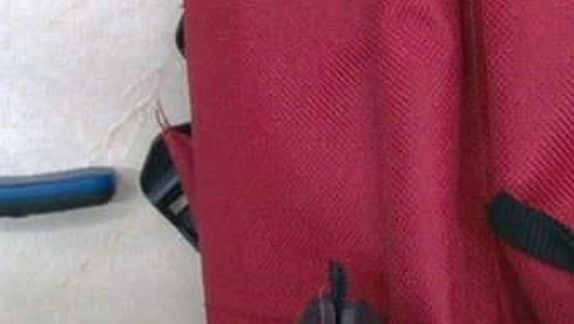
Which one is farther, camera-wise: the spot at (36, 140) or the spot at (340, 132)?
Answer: spot at (36, 140)
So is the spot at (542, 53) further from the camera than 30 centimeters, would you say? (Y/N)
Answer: N
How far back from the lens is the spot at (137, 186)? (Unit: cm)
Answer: 22.4
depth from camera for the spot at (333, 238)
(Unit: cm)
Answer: 16.3
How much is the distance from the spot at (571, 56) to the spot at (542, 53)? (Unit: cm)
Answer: 0.6
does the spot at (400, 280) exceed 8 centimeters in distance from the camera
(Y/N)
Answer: Y
